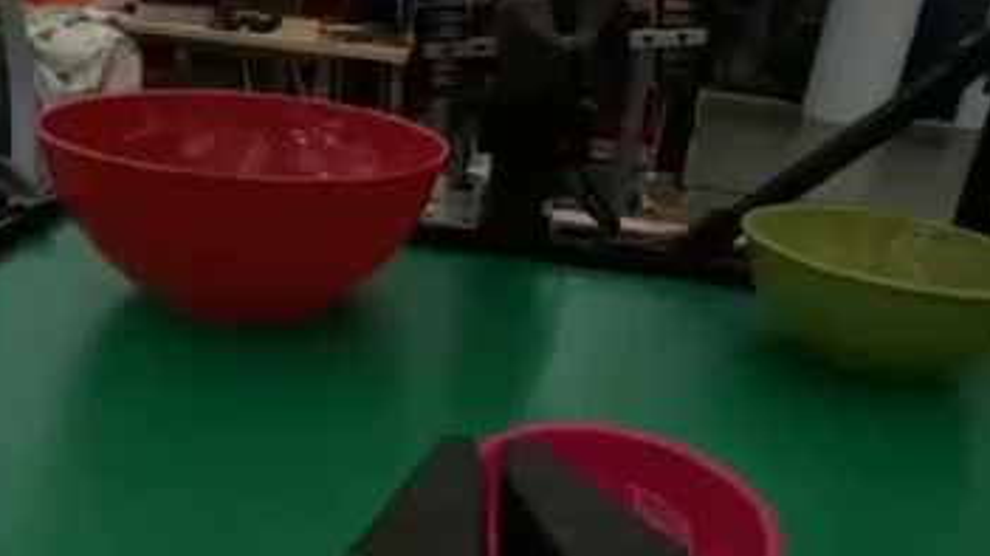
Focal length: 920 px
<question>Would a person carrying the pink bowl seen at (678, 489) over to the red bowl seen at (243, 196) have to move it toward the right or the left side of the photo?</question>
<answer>left</answer>
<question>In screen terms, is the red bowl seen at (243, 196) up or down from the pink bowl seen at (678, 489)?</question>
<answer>up</answer>
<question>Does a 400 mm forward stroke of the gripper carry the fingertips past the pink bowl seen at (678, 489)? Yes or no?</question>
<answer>Yes</answer>
